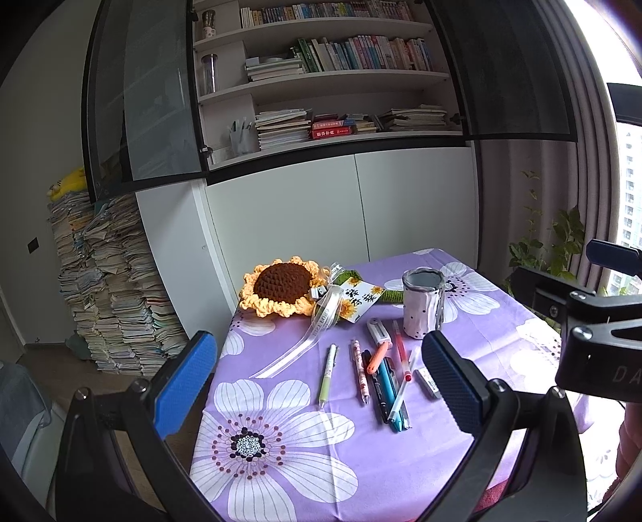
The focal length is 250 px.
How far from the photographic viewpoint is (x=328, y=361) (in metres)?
0.365

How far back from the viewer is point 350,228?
882 millimetres

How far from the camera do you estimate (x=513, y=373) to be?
0.249 m

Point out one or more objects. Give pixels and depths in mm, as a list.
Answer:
- pink patterned pen [359,372]: 329 mm
- green-barrelled pen [328,376]: 335 mm
- teal pen [388,392]: 285 mm
- red pen [399,347]: 352 mm
- orange highlighter [378,357]: 333 mm

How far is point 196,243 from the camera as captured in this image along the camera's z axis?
75.8 centimetres

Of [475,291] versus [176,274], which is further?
[176,274]

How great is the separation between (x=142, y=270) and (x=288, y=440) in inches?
36.88

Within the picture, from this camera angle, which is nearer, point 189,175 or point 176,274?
point 189,175

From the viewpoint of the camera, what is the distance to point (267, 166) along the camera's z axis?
0.783m

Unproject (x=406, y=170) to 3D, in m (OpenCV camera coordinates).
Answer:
(0.310, -0.339, 0.831)

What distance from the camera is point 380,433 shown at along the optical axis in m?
0.236

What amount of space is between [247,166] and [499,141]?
98.7 cm

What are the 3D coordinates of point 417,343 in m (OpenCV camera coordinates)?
(0.157, 0.133, 0.372)

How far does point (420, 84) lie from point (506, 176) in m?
0.564

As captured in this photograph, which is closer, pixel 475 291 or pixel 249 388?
pixel 249 388

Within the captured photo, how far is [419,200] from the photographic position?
2.880 feet

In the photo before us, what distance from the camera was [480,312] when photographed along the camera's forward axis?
397 mm

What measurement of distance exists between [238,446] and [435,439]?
0.795ft
